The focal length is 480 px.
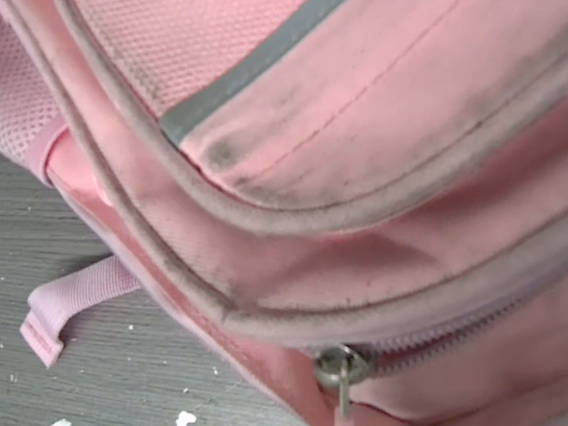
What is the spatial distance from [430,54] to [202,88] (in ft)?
0.196

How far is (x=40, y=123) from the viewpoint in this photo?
0.588 feet

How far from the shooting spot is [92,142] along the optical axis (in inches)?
5.75

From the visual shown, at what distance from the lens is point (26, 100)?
183mm

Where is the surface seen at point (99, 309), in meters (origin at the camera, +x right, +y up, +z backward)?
(-0.089, -0.045, -0.254)

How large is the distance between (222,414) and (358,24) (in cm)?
17.6

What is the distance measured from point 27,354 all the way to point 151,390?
0.078 m

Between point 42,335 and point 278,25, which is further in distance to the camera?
point 42,335

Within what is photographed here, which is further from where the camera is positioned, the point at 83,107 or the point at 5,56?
the point at 5,56

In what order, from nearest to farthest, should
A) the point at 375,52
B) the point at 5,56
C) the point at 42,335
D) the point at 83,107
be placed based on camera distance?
the point at 375,52, the point at 83,107, the point at 5,56, the point at 42,335

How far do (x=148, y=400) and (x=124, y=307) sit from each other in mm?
44

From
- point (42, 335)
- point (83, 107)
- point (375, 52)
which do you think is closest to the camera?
point (375, 52)

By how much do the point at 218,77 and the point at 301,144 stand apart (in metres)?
0.030

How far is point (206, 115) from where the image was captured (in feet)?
0.415

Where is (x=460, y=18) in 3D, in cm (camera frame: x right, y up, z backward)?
(3.9, 4.1, -10.1)

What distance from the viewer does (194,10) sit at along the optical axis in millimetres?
135

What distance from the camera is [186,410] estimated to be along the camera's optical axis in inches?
9.14

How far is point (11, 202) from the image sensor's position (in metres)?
0.278

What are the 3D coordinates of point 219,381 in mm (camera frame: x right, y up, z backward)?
(-28, -72, -225)

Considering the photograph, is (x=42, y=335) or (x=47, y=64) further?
(x=42, y=335)

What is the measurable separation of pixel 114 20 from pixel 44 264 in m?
0.160

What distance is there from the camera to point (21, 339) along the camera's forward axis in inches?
10.77

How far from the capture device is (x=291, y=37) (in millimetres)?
118
